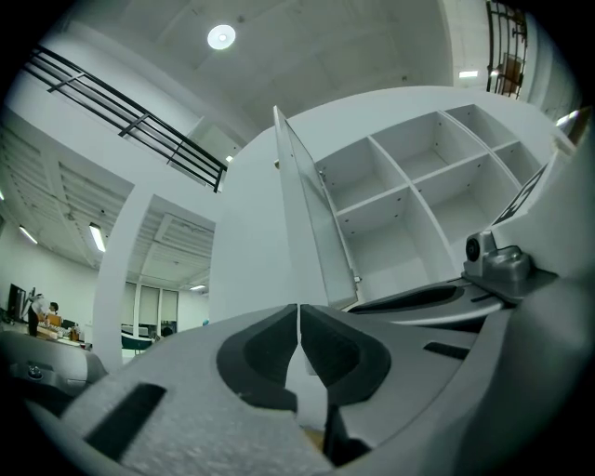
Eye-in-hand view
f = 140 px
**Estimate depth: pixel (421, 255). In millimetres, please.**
443 millimetres

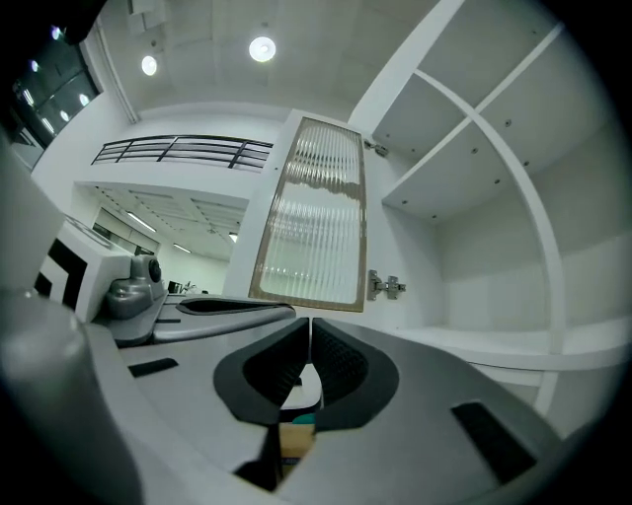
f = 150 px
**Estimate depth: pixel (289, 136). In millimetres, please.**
354 millimetres

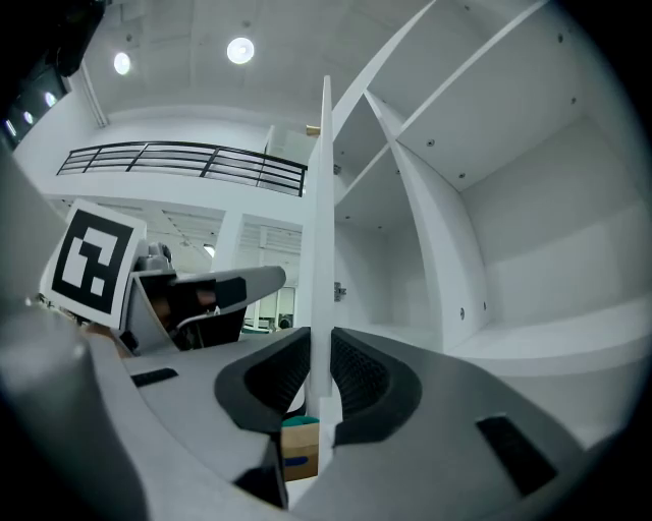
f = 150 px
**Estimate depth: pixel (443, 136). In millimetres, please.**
178 millimetres

